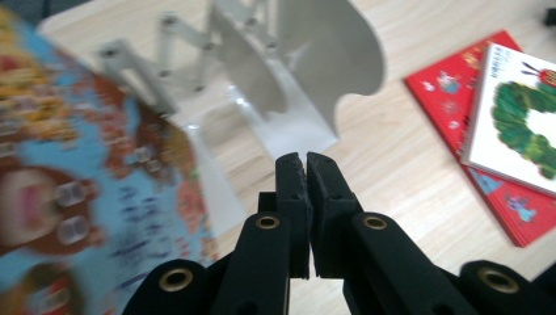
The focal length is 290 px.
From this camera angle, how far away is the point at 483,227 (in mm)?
340

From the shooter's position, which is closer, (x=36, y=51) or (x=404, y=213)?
(x=36, y=51)

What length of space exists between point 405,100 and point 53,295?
0.394 m

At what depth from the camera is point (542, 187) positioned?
1.081 ft

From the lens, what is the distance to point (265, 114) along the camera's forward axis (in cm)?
36.2

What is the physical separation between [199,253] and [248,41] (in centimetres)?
19.7

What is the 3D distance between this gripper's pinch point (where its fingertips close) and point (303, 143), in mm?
244

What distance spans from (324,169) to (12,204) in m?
0.125

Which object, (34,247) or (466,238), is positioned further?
(466,238)

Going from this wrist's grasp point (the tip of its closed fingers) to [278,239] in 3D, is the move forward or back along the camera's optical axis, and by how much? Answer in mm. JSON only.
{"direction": "back", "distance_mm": 47}

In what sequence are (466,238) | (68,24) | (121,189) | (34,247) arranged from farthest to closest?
(68,24)
(466,238)
(121,189)
(34,247)

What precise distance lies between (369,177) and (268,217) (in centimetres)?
29.8

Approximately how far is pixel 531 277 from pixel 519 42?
0.323 meters

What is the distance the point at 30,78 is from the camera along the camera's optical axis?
0.141 metres

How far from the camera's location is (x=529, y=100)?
0.359m

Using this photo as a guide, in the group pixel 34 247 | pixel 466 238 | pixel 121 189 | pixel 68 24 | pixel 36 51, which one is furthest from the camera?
pixel 68 24

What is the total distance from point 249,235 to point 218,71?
0.343m

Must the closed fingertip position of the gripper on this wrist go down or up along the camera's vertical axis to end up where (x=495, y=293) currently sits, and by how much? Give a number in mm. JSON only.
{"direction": "down", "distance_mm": 17}

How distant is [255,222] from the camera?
73mm

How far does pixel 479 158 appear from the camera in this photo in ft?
1.101

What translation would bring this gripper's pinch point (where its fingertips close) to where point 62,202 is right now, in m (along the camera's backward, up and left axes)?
(-0.023, -0.014, 0.114)

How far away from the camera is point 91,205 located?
0.504 feet

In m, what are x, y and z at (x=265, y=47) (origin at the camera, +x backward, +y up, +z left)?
(-0.343, 0.133, 0.015)

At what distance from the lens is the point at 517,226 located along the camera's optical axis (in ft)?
1.089

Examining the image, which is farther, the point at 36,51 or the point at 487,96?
the point at 487,96

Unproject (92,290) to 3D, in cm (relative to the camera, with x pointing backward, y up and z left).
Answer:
(-13.7, -6.5, 9.0)

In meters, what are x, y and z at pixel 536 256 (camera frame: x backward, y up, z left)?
(-0.335, -0.117, -0.306)
